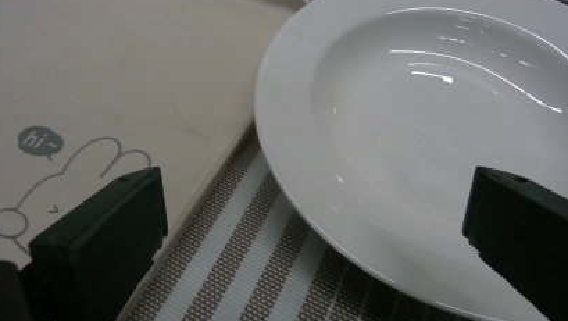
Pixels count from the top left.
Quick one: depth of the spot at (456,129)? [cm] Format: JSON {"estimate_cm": 17.8}
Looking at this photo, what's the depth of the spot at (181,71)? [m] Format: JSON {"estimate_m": 0.208}
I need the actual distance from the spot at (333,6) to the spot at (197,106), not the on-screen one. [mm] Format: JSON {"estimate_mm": 108}
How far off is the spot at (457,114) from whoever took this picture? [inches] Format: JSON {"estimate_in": 7.2}
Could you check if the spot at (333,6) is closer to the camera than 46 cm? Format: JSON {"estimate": true}
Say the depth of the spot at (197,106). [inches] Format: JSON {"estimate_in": 7.6}
